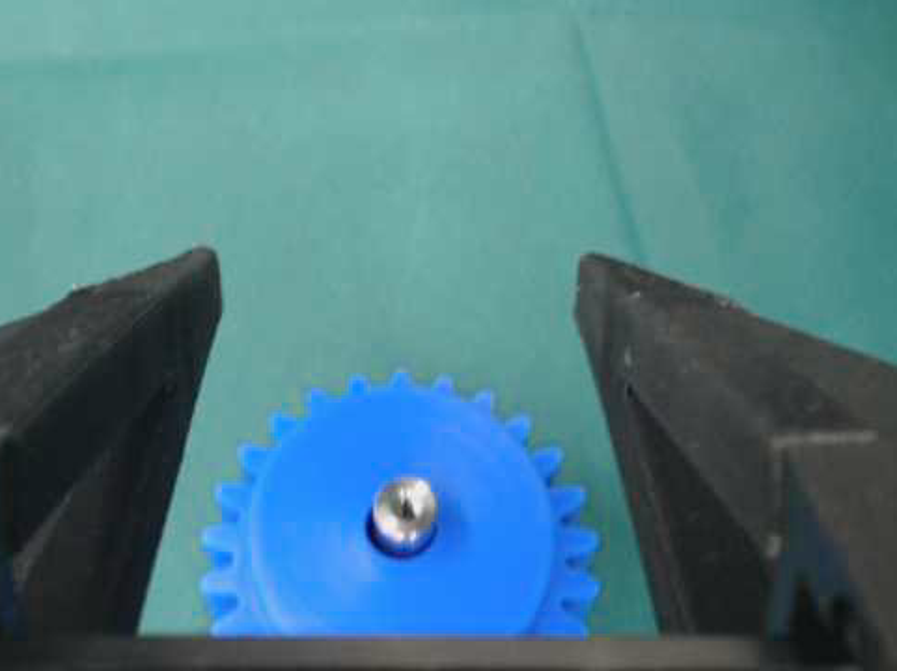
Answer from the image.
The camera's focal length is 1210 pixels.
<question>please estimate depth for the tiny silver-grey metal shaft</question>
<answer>about 22.4 centimetres</answer>
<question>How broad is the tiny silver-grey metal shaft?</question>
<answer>about 1.2 centimetres</answer>
